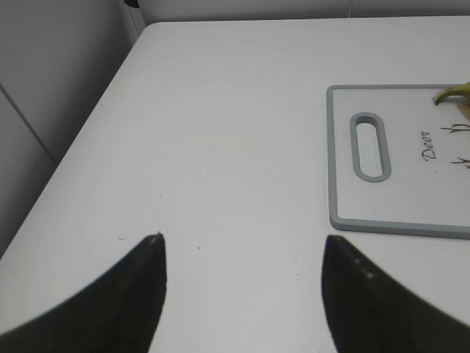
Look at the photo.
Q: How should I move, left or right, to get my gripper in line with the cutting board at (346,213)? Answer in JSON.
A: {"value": "right"}
